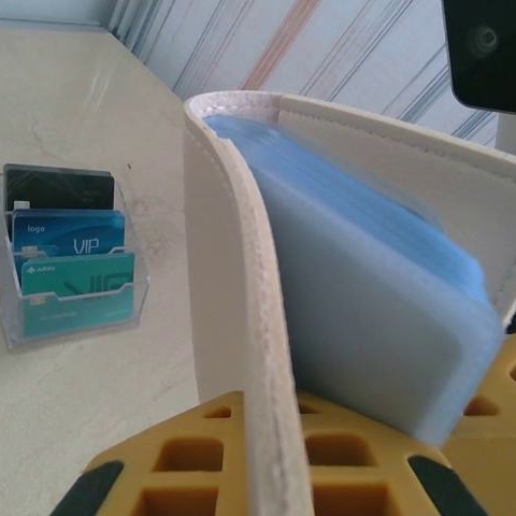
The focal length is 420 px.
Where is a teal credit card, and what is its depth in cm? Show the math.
Pixel: (70, 284)
Edge pixels: (25, 298), (132, 291)
Size in the image = √((132 − 25)² + (298 − 291)²) = 107 px
Actual size ≈ 8.3 cm
Depth = focal length × actual size / size in the image = 420 × 8.3 / 107 = 32.6 cm
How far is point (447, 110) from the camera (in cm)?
59.4
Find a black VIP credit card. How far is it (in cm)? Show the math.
Pixel: (45, 187)
Edge pixels: (4, 187), (114, 187)
Size in the image = 114 − 4 = 110 px
Actual size ≈ 8.4 cm
Depth = focal length × actual size / size in the image = 420 × 8.4 / 110 = 32.1 cm
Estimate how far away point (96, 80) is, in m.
0.580
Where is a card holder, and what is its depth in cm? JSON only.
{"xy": [98, 301], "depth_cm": 33.3}
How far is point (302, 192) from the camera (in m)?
0.081
